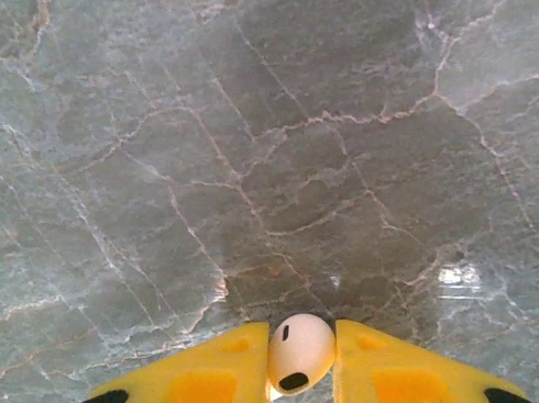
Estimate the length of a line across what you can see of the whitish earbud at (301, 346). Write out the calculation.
Real span ≈ 1.5 cm
Opposite edges: (301, 314), (301, 391)
Span in pixels = 391 - 314 = 77 px
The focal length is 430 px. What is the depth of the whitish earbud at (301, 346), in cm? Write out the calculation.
Depth = focal length × real span / span in pixels = 430 × 1.5 / 77 = 8.4 cm
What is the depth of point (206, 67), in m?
0.08
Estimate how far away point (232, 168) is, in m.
0.08
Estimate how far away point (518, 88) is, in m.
0.07
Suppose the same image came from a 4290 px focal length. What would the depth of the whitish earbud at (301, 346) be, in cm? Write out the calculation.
Depth = focal length × real span / span in pixels = 4290 × 1.5 / 77 = 83.6 cm
